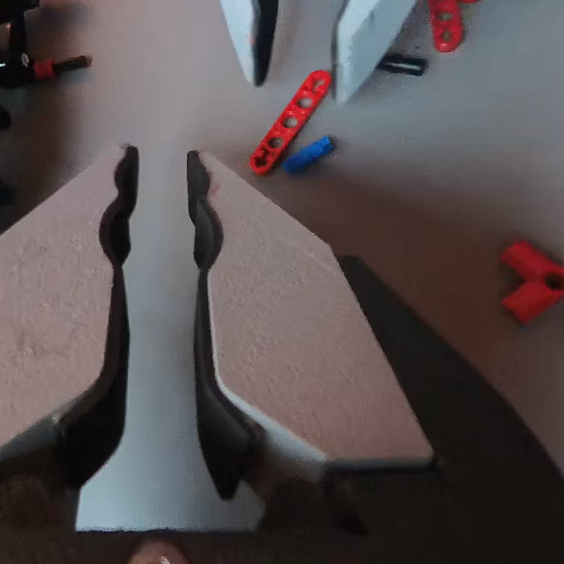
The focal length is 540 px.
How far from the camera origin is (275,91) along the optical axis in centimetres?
17.6

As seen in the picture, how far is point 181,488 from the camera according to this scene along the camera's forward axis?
157 millimetres

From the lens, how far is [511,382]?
15.2 cm

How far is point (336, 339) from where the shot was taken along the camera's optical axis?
0.09m

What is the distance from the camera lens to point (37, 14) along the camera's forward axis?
0.20 m

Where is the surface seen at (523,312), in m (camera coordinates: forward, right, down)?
(0.149, 0.055, 0.005)

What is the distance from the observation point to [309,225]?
0.17m

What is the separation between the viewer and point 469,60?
169 millimetres

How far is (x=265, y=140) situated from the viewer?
16.9 centimetres

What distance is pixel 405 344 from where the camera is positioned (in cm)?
8.6
